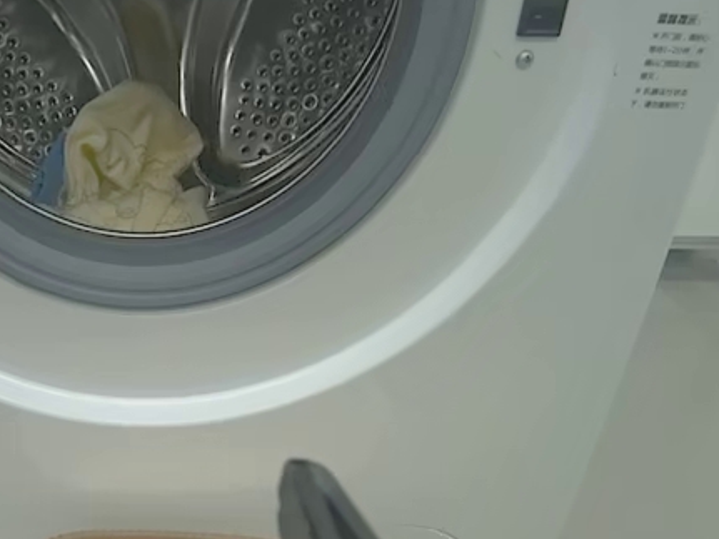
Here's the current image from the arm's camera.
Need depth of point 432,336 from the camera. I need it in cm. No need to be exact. 52 cm
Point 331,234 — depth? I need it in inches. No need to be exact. 20 in
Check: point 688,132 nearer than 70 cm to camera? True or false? true
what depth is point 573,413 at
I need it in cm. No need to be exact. 57 cm
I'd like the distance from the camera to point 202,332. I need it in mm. 515 mm
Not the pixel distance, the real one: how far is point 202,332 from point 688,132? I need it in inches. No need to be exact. 11 in
